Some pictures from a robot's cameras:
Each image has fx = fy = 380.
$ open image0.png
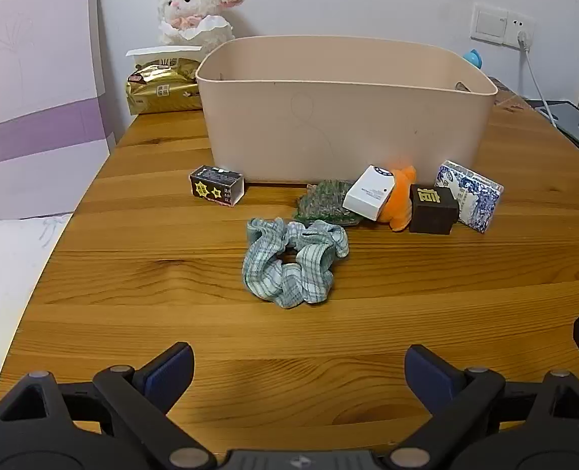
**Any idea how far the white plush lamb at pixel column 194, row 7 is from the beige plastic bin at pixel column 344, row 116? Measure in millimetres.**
418 millimetres

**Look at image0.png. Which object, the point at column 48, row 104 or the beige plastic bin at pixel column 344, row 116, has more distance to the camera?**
The point at column 48, row 104

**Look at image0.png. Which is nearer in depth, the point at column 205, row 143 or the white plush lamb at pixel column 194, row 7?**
The point at column 205, row 143

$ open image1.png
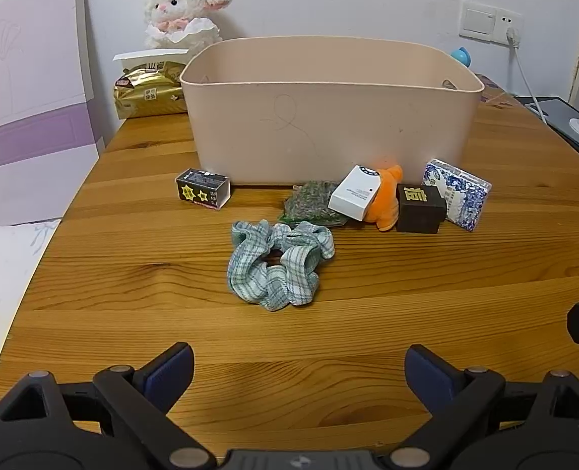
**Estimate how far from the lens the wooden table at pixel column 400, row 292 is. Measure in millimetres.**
270 millimetres

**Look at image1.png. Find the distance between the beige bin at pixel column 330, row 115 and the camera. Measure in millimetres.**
303 millimetres

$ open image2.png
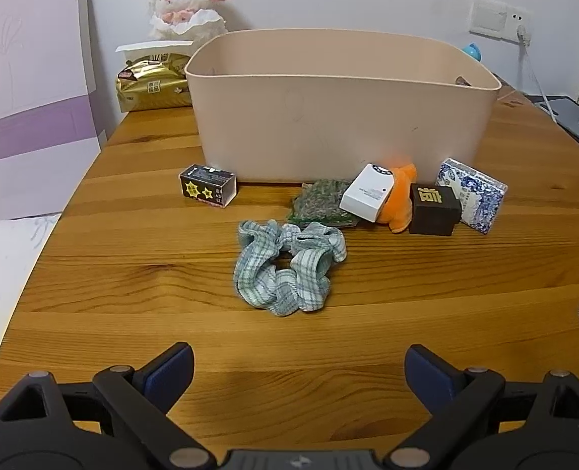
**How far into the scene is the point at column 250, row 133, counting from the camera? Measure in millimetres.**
310 millimetres

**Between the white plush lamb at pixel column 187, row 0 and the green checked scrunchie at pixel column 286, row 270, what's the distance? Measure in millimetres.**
516 millimetres

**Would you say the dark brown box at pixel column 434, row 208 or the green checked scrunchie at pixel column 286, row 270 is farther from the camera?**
The dark brown box

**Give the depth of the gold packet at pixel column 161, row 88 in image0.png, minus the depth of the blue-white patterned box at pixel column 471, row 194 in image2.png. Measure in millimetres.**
219 millimetres

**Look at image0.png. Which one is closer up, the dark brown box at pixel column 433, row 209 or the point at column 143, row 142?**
The dark brown box at pixel column 433, row 209

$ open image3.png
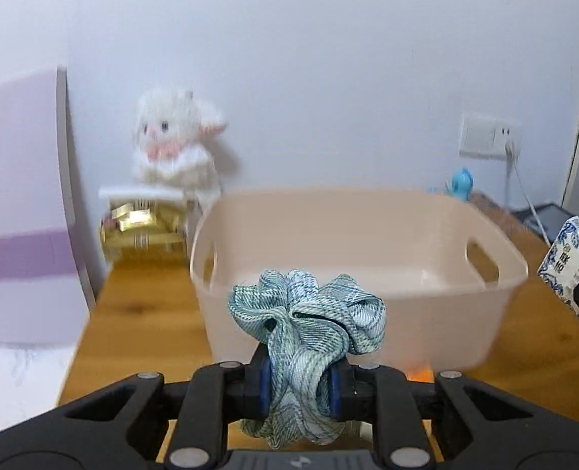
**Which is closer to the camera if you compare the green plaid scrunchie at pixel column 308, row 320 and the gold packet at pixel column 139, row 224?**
The green plaid scrunchie

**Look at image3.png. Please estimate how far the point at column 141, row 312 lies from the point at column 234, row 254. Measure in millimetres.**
129 millimetres

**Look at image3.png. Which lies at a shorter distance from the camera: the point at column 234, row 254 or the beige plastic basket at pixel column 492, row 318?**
The beige plastic basket at pixel column 492, row 318

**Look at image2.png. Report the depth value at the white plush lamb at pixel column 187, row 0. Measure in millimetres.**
511 millimetres

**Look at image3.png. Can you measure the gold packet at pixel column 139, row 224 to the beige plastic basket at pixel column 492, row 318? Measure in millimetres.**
434 millimetres

